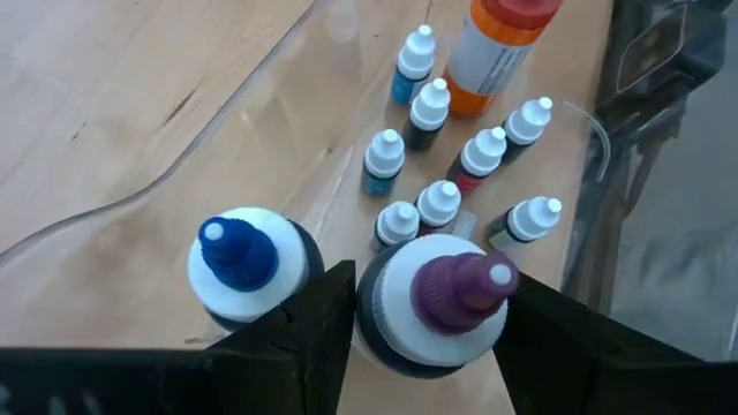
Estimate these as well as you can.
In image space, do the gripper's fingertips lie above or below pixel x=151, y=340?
In the picture, the gripper's fingertips are above pixel x=151, y=340.
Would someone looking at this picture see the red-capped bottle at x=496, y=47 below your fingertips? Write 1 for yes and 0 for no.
0.
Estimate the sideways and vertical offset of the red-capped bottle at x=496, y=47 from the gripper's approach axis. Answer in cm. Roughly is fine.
Move 5 cm to the right and 7 cm up.
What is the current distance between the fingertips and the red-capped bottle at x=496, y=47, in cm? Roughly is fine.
Around 12 cm to the red-capped bottle at x=496, y=47.
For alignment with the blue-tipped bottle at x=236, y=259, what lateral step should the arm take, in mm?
Approximately 38 mm to the left.
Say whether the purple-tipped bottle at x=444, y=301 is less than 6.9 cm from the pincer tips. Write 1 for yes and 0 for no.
1
